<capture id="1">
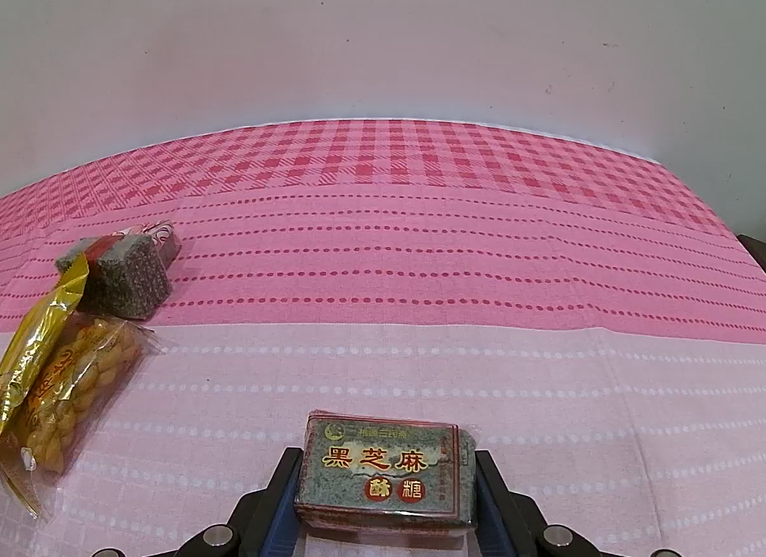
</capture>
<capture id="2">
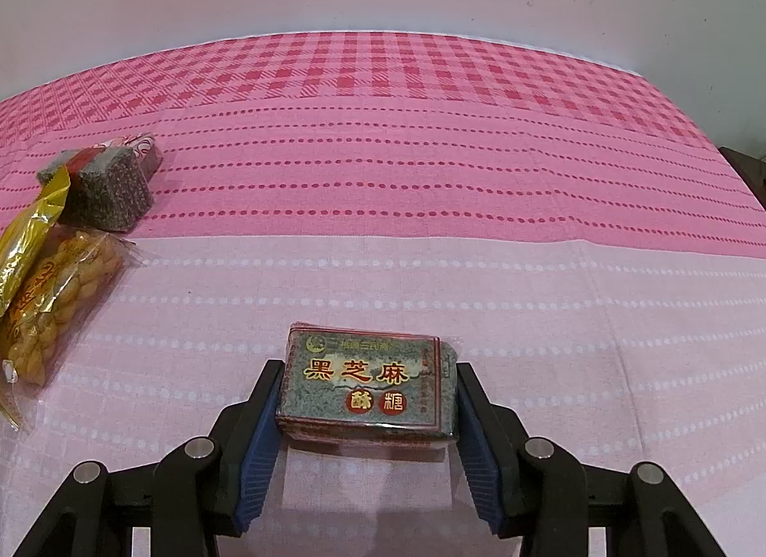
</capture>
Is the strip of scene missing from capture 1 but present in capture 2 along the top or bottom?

bottom

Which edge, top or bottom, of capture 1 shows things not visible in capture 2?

top

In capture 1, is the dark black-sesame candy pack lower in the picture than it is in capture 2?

yes

